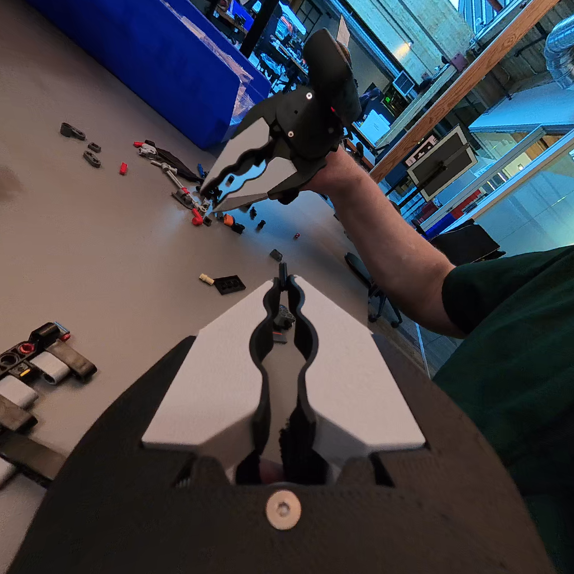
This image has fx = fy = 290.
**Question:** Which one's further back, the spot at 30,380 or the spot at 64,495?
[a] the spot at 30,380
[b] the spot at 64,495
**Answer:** a

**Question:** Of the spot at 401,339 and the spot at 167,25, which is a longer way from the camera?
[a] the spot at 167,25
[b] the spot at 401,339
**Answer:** b

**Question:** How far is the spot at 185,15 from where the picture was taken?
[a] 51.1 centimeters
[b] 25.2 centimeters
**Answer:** a

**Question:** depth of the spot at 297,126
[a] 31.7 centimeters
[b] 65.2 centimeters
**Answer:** a

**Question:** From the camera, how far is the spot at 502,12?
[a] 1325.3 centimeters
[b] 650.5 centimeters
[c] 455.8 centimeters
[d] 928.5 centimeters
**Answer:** c

